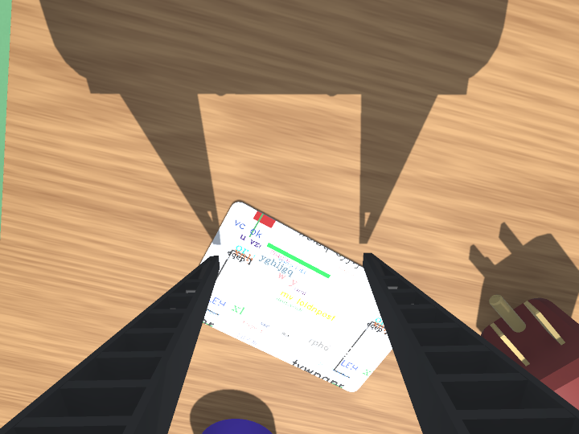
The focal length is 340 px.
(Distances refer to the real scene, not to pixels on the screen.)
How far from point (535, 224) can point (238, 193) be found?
0.108 m

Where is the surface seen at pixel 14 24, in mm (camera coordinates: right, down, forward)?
(-85, -59, 105)

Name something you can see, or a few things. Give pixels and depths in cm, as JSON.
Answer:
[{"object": "plug", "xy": [539, 343], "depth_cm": 11.6}, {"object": "card", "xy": [294, 299], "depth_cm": 13.5}]

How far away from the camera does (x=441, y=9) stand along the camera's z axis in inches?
3.99

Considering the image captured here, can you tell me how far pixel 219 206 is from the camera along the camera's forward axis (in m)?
0.124

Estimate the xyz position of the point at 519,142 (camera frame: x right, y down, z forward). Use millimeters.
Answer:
(77, -25, 114)

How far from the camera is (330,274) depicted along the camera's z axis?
131mm

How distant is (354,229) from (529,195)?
0.062 m

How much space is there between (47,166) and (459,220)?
14.8cm

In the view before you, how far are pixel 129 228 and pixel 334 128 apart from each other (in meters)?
0.083

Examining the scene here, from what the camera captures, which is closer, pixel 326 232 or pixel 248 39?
pixel 248 39

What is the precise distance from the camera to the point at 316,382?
0.150 metres

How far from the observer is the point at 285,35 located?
0.344 feet

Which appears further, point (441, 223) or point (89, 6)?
point (441, 223)

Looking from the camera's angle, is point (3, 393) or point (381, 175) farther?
point (3, 393)

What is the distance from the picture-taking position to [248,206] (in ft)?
0.402

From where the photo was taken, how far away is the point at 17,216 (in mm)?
127

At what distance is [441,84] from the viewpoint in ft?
0.356
